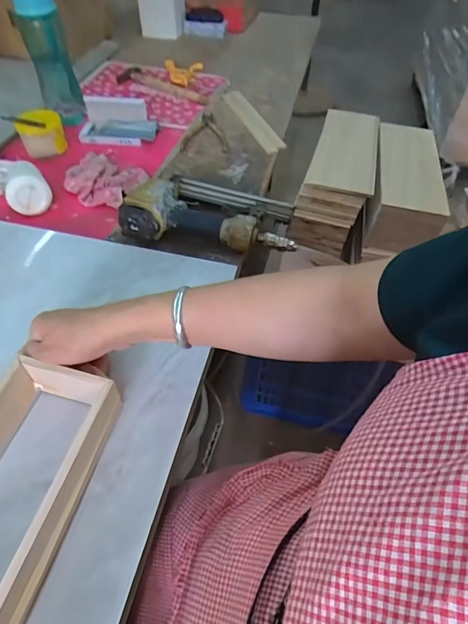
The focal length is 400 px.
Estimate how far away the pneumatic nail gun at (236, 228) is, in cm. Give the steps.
Endpoints: (118, 223), (296, 244)
True size ≈ 27.6 cm
Size in the image = √((296 - 118)² + (244 - 223)²) = 179 px
Depth = focal length · true size / size in the image = 400 · 27.6 / 179 = 61.7 cm
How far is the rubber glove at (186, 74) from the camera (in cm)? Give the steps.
Endpoints: (165, 67), (203, 67)
True size ≈ 9.7 cm
Size in the image = 203 - 165 = 38 px
Depth = focal length · true size / size in the image = 400 · 9.7 / 38 = 102.1 cm
